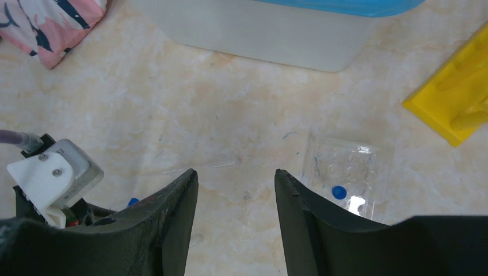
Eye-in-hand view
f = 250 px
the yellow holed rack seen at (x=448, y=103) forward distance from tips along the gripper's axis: 13.9 cm
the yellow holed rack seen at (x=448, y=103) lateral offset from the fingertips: 24.5 cm right
